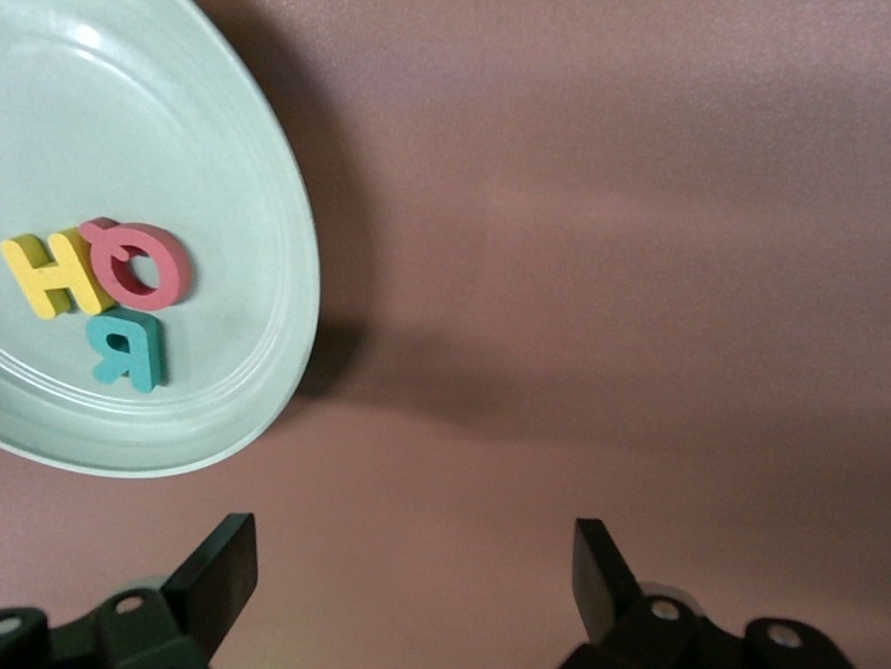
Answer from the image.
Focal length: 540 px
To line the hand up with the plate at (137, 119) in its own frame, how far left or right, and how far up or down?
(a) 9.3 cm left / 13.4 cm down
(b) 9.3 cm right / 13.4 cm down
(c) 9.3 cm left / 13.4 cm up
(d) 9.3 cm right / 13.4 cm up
c
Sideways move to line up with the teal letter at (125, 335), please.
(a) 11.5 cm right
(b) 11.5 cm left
b
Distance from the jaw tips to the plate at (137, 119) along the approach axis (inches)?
0.9 in
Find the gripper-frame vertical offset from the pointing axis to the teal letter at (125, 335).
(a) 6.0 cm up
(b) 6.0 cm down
a
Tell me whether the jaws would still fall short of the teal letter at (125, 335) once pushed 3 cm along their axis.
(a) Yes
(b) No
a
